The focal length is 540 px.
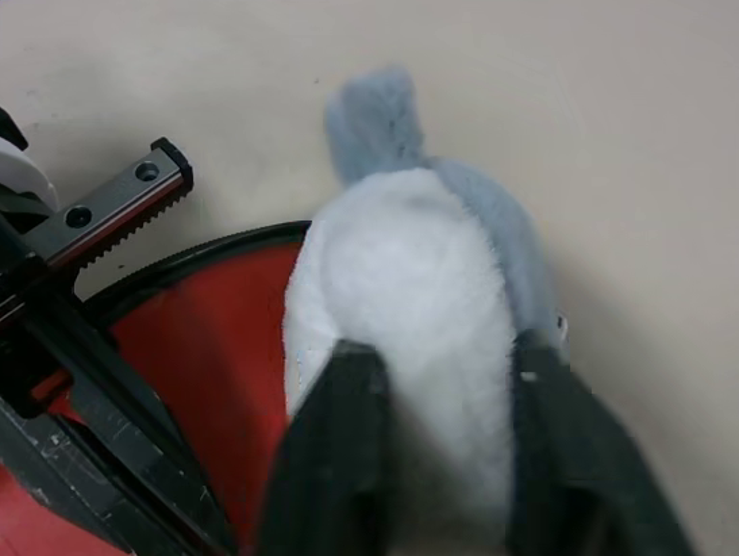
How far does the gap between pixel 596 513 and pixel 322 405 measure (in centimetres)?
3.7

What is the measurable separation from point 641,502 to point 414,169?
66 millimetres

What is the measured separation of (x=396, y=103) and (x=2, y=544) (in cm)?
14.7

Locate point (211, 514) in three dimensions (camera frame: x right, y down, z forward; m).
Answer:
(-0.035, 0.052, 0.115)

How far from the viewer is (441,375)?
0.08m

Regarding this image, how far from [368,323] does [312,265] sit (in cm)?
2.1

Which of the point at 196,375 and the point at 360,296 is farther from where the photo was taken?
the point at 196,375

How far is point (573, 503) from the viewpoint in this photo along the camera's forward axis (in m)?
0.06

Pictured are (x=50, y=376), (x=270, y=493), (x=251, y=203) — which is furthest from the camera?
(x=251, y=203)

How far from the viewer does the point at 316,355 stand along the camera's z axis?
9.3cm

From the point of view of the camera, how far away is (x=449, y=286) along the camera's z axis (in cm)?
8.1

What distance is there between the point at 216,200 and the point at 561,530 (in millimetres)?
182

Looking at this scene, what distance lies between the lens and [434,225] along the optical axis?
87 millimetres

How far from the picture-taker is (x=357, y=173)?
0.347 ft

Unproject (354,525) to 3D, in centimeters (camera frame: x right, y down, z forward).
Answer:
(-0.2, 2.8, 6.0)

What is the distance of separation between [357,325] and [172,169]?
81 mm

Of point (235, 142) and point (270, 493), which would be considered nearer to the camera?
point (270, 493)

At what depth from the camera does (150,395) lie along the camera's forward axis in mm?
122

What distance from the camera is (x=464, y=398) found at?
77 millimetres

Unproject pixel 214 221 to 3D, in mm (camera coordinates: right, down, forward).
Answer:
(-61, -22, 208)

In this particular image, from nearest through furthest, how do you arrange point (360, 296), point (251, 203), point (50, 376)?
point (360, 296) → point (50, 376) → point (251, 203)

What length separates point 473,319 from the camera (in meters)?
0.08

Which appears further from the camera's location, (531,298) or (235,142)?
(235,142)
